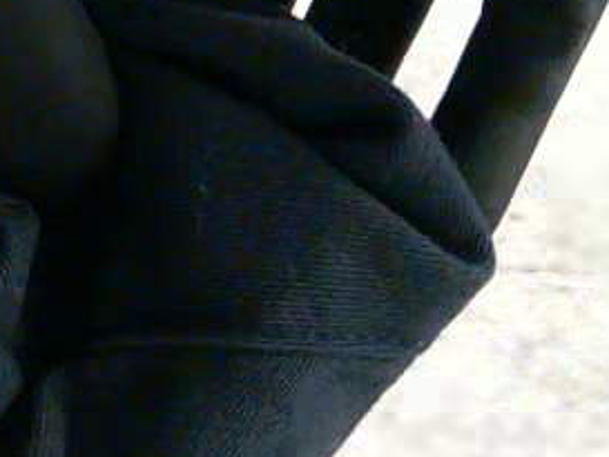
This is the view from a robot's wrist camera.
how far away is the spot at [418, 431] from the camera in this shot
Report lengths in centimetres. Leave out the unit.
61.1
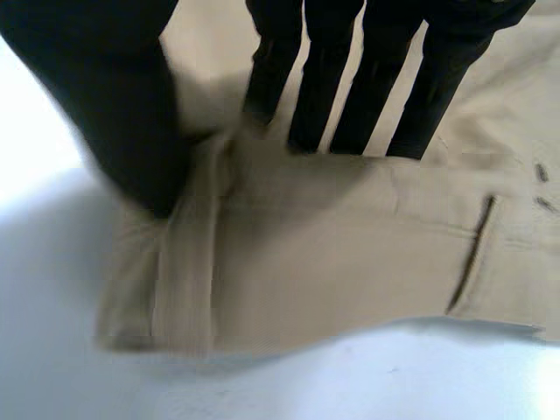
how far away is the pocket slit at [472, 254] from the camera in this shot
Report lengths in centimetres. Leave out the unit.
15.6
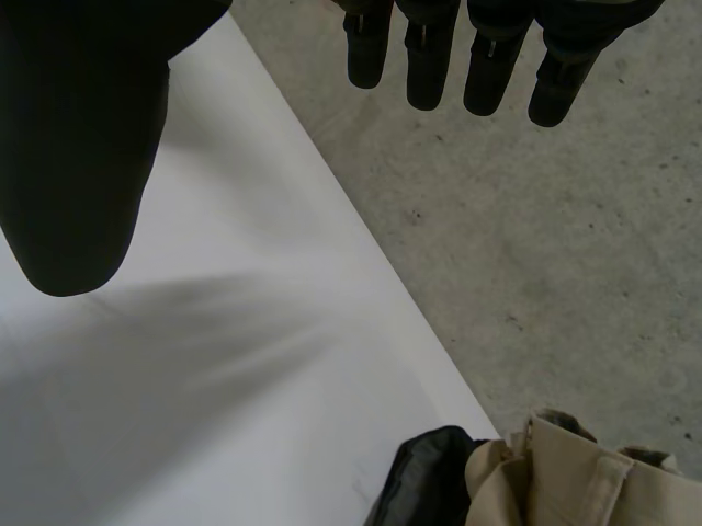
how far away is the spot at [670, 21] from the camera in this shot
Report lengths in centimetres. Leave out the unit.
52.7
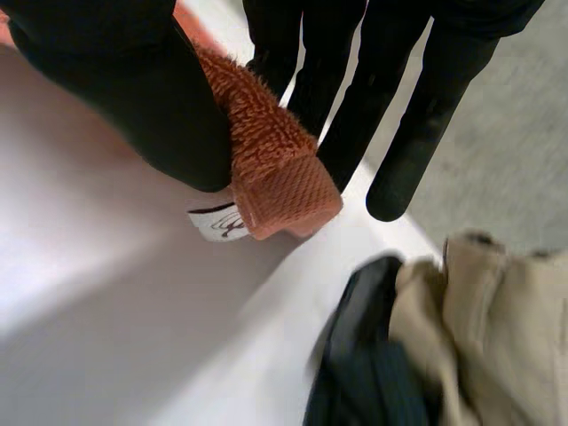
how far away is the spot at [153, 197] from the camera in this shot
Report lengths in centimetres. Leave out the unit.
26.4
